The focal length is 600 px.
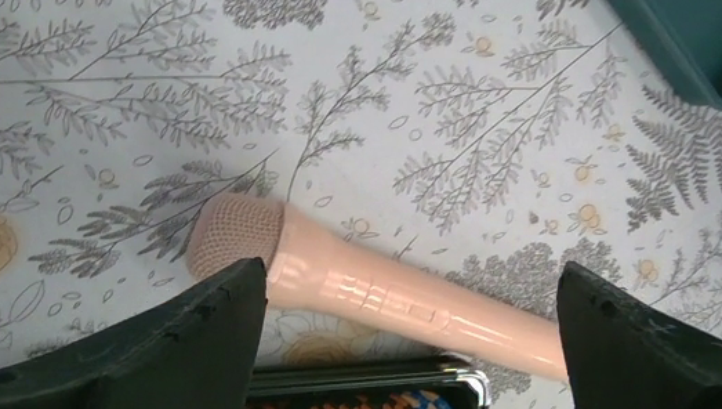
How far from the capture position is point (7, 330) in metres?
0.269

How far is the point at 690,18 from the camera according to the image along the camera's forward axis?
0.348 meters

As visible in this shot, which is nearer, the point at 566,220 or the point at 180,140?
the point at 180,140

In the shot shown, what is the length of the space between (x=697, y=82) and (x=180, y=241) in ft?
0.961

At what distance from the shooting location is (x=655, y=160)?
1.162ft

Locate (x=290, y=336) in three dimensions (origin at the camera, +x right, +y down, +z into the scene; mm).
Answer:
(-34, 66, 303)

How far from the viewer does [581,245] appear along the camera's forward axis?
0.346m

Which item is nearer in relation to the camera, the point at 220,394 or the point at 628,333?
the point at 628,333

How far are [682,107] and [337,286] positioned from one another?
0.825 feet

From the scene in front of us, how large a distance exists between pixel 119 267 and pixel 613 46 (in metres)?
0.291

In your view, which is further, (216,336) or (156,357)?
(216,336)

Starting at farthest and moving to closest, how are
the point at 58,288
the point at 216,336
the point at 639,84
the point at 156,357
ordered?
1. the point at 639,84
2. the point at 58,288
3. the point at 216,336
4. the point at 156,357

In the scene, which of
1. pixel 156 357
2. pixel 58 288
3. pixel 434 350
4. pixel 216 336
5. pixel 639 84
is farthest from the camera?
pixel 639 84

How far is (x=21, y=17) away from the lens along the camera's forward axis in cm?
25.8

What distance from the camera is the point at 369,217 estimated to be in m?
0.308

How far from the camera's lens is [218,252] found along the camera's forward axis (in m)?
0.250

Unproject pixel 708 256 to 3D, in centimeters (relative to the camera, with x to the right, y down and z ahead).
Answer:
(23.2, 3.5, 37.4)

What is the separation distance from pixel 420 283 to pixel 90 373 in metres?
0.214

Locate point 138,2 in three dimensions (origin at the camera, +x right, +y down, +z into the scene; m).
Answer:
(-0.097, -0.089, 0.268)

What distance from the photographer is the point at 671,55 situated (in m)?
0.326

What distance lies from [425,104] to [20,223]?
0.194 meters

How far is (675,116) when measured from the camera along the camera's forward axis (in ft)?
1.166

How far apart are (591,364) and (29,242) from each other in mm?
243
